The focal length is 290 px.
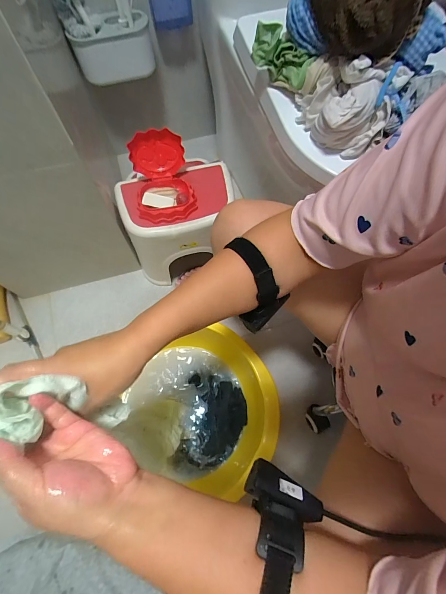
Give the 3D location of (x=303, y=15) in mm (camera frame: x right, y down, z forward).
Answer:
(112, -394, 408)

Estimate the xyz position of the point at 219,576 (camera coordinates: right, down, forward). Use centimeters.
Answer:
(-0.2, 19.6, 20.4)

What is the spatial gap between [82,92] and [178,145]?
36.5cm

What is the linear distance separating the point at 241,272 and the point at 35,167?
0.420 m

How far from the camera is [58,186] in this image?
53.5 cm

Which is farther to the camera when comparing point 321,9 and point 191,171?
point 191,171

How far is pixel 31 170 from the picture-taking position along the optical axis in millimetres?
488

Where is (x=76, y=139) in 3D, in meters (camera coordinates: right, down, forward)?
(-0.470, -0.506, 0.938)

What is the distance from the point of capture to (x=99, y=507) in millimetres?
209

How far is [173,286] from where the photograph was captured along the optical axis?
2.777 ft

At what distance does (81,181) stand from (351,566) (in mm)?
638

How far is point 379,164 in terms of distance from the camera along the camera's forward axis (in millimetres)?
238

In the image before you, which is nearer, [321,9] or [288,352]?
[321,9]

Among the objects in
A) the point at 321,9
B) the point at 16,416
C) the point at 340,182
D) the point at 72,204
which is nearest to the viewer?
the point at 16,416

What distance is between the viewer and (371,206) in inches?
9.85

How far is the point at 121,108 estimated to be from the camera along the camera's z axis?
86.6 cm

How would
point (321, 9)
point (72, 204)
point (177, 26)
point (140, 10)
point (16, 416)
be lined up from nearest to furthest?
point (16, 416), point (321, 9), point (72, 204), point (140, 10), point (177, 26)

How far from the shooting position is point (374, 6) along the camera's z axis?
0.330 metres

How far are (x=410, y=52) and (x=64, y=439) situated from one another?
61.2cm

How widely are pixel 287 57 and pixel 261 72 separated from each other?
0.065 m

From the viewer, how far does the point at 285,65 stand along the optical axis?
46.9cm

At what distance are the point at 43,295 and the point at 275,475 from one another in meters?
0.824

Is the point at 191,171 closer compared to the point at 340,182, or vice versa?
the point at 340,182
